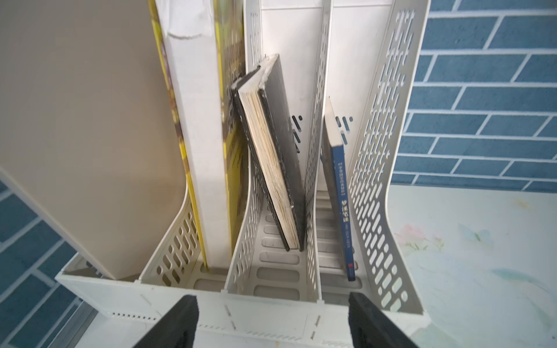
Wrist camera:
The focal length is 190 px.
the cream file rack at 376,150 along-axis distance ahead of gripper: 7.6 inches
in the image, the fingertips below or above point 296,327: above
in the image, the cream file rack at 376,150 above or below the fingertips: above
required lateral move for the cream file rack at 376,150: right
